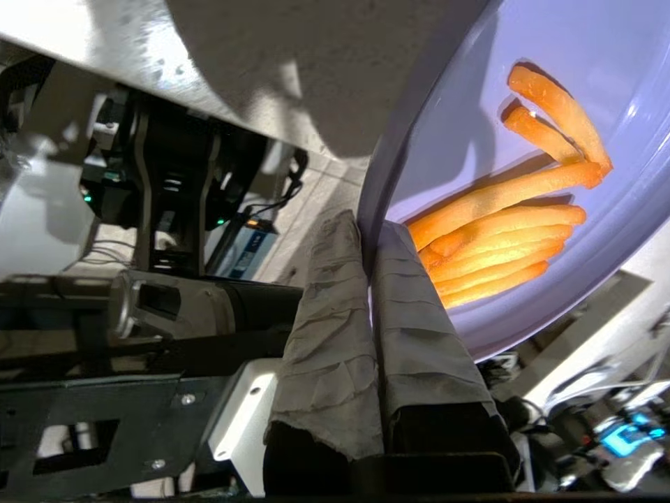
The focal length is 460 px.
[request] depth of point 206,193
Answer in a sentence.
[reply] It's 36.6 in away.
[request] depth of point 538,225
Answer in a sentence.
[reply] It's 7.1 in away.
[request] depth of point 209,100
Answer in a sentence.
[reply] It's 8.0 in away.
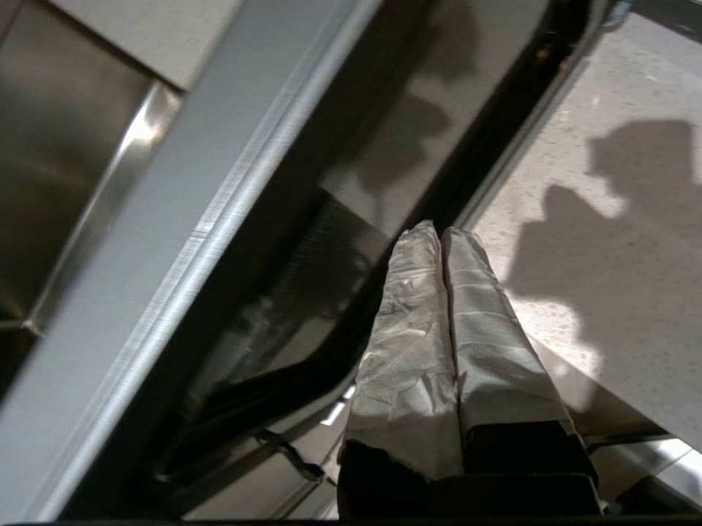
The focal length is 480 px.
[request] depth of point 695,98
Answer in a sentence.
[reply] It's 12.9 in away.
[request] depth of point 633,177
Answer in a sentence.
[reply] It's 13.5 in away.
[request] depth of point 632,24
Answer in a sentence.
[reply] It's 13.6 in away.
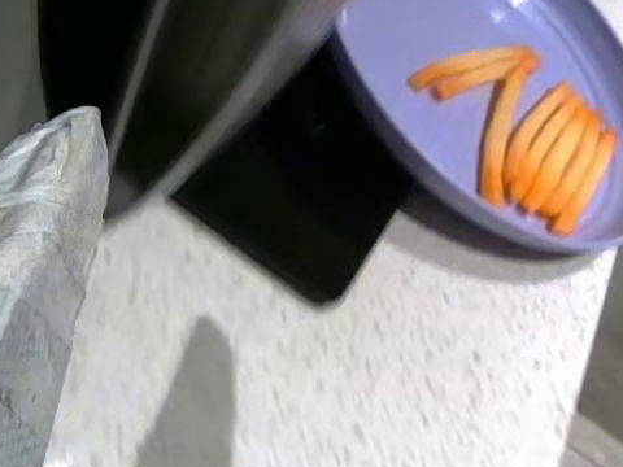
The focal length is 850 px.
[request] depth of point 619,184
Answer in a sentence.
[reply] It's 15.6 in away.
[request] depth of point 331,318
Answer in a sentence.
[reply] It's 11.7 in away.
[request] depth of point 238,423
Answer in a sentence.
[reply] It's 10.4 in away.
